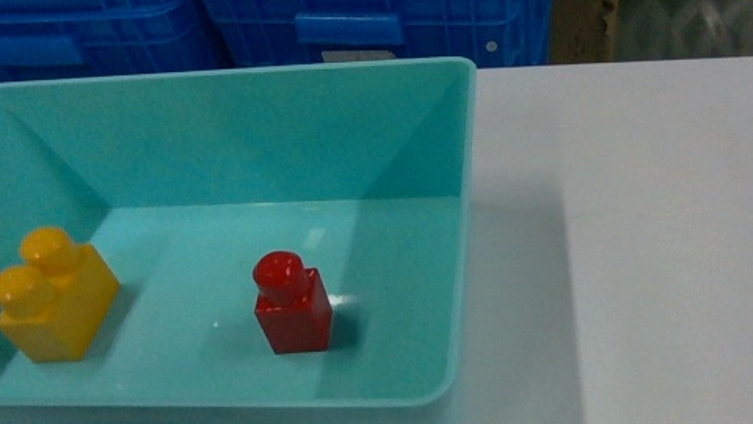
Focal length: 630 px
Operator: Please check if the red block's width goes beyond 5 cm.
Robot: no
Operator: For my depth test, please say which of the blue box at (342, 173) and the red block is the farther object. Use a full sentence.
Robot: Of the blue box at (342, 173) and the red block, the more remote from the camera is the blue box.
